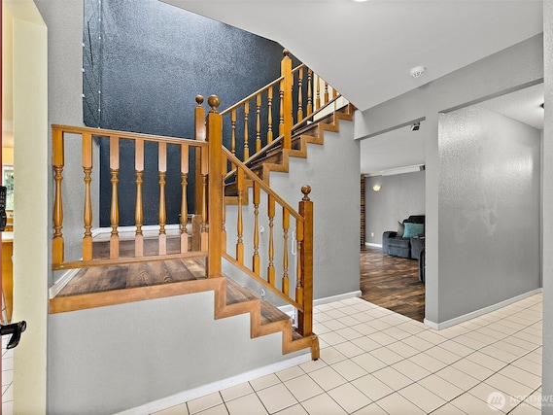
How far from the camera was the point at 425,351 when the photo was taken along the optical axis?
8.26 ft

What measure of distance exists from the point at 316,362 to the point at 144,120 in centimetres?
361

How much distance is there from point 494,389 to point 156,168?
160 inches

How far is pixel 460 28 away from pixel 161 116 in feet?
11.4

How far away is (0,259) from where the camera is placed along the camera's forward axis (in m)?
0.89

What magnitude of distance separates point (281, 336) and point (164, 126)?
126 inches

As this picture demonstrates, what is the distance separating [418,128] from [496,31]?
188cm

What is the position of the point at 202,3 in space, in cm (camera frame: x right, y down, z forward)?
(-51, -141, 184)

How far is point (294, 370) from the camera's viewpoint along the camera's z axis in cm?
216

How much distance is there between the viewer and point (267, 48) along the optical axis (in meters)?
4.68

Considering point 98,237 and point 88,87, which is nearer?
point 88,87

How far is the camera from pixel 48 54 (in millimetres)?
1435

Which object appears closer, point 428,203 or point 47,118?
point 47,118

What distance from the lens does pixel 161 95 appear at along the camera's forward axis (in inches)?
150

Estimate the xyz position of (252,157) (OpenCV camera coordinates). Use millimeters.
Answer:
(-316, -632, 3411)

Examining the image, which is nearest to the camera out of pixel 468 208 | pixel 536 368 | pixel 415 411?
pixel 415 411

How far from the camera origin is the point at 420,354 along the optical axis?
2467 mm

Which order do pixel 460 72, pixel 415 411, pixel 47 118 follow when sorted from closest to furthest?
pixel 47 118
pixel 415 411
pixel 460 72

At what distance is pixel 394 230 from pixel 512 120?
4.86 m

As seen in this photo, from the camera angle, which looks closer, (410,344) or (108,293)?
(108,293)

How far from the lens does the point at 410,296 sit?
13.2 feet

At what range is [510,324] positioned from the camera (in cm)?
316

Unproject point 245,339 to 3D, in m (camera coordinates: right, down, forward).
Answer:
(-0.24, 0.99, 2.01)
